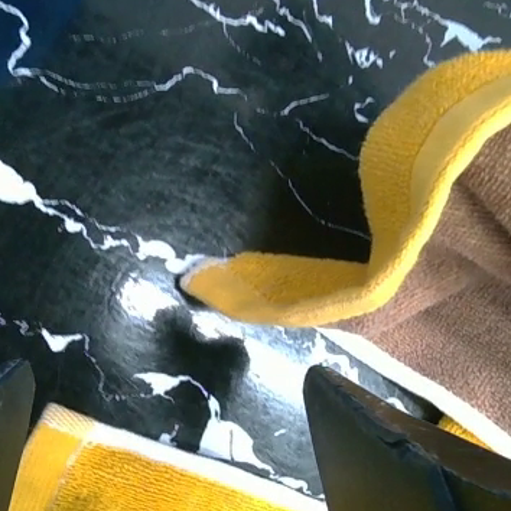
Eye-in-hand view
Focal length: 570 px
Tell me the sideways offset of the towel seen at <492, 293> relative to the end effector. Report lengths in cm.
The lateral shift required before the jaws line up with the towel seen at <492, 293> is 9.9 centimetres to the right.
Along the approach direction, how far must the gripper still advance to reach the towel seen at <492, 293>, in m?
To be level with the towel seen at <492, 293>, the gripper must still advance 0.033 metres.
